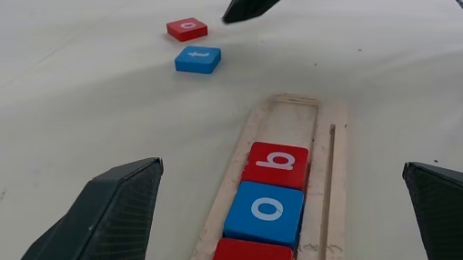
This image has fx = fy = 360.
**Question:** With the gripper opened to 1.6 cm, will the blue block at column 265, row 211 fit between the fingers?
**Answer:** Nope.

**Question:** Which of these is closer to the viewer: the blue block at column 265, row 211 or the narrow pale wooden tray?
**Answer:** Between the blue block at column 265, row 211 and the narrow pale wooden tray, the one closer to the camera is the blue block.

